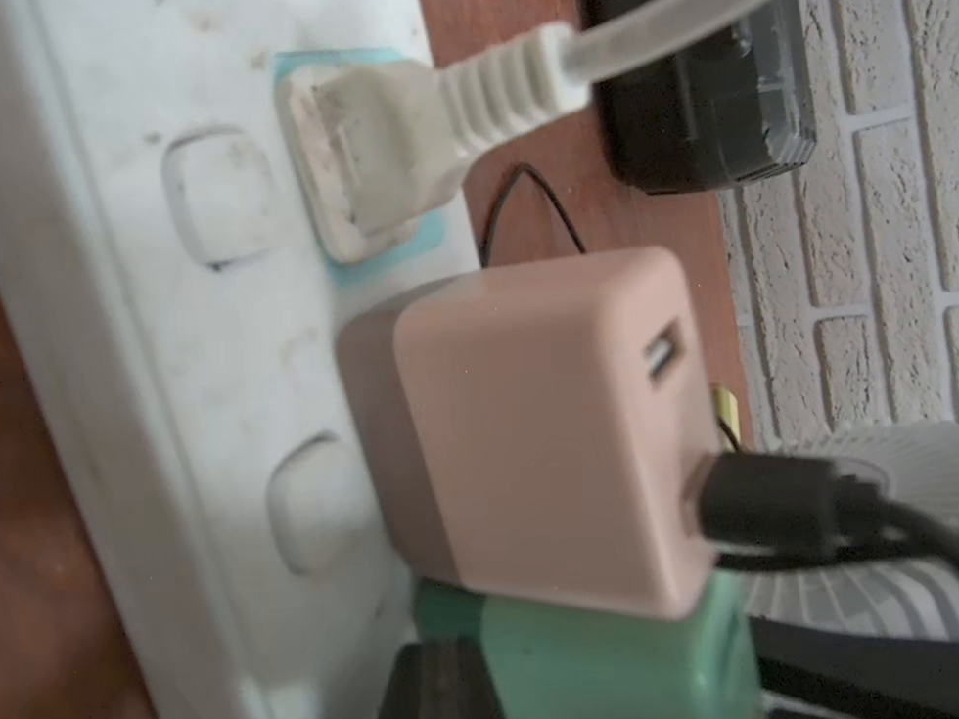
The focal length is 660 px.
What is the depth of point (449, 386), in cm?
8.8
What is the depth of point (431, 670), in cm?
8.0
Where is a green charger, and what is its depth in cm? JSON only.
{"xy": [629, 696], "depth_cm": 8.9}
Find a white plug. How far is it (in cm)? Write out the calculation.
Pixel: (388, 126)
Opposite edges: (300, 174), (584, 83)
Apparent size = √((584 − 300)² + (174 − 83)²) = 298 px
Real size ≈ 4.1 cm
Depth = focal length × real size / apparent size = 660 × 4.1 / 298 = 9.1 cm
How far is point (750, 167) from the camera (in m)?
0.29
